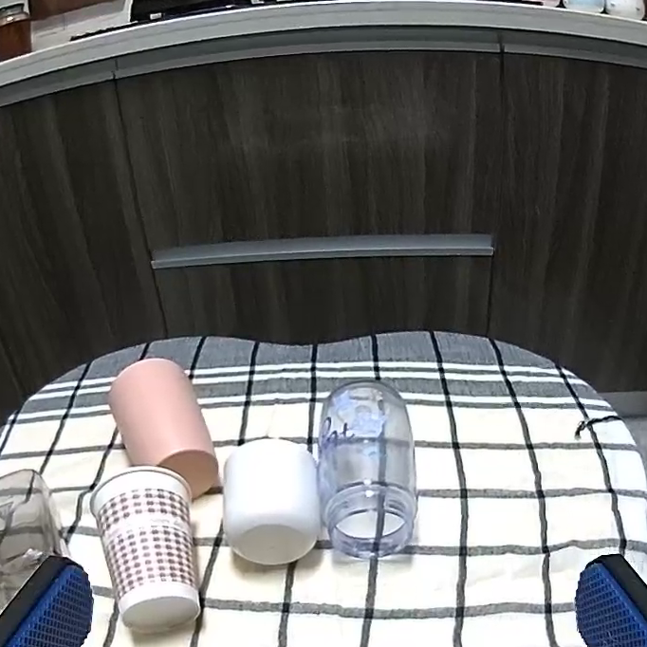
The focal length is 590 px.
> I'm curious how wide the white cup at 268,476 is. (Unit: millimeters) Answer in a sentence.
The white cup at 268,476 has a width of 63 mm.
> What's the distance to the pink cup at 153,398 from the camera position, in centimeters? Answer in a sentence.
The range from the camera to the pink cup at 153,398 is 44.8 cm.
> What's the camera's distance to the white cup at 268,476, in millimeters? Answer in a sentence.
The distance between the lens and the white cup at 268,476 is 382 mm.
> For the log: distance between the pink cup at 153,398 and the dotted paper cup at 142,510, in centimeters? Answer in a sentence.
Measured in 3D, the distance from the pink cup at 153,398 to the dotted paper cup at 142,510 is 11.6 cm.
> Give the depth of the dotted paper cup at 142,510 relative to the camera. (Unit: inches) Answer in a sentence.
Measured from the camera, the dotted paper cup at 142,510 is 14.1 in away.
